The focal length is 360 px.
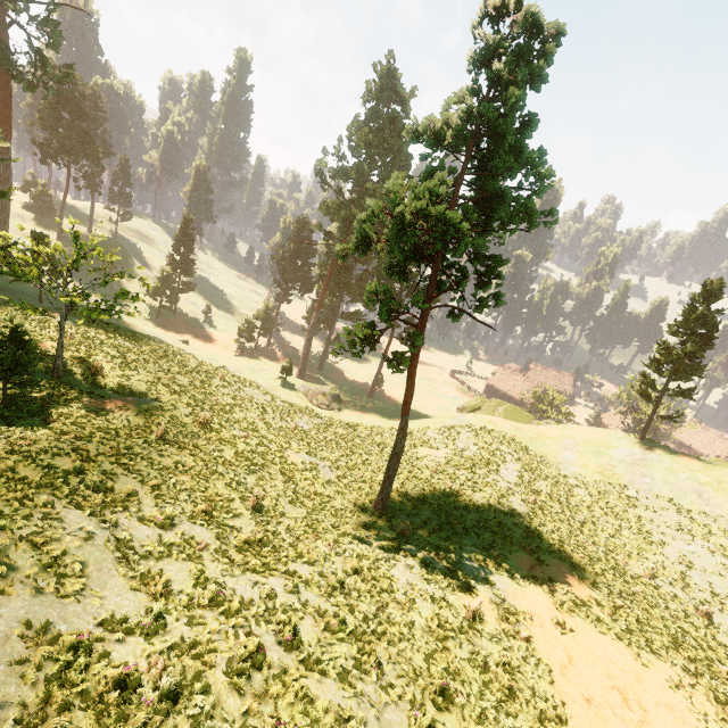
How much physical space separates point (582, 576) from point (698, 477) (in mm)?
22405

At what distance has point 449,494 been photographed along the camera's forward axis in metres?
23.1

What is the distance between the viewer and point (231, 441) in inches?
730

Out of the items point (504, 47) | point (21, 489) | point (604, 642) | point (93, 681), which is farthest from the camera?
point (504, 47)

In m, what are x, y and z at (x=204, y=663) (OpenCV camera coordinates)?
(-3.00, 5.63, 6.84)

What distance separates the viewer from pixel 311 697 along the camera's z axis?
706 centimetres

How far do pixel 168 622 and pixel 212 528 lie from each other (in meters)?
4.86

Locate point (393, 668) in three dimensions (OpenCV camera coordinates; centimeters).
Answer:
(73, 767, 918)

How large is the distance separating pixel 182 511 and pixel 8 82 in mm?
47826

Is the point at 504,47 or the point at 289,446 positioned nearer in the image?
the point at 504,47

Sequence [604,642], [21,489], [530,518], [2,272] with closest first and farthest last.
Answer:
[21,489] < [604,642] < [2,272] < [530,518]

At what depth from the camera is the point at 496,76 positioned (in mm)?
14430

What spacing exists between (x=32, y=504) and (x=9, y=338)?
24.8ft

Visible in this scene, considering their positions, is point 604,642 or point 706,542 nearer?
point 604,642

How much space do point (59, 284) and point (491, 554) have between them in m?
23.7

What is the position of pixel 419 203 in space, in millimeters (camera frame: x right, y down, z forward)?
(1980, -5776, 13062)

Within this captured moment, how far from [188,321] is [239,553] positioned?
57670mm

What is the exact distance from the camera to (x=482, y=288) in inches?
755

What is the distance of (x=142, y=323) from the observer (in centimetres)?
5366

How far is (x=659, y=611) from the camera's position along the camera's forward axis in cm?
1742

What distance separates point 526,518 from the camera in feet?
69.8

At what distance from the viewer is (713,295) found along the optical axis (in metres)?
33.5

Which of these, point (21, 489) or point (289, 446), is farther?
point (289, 446)
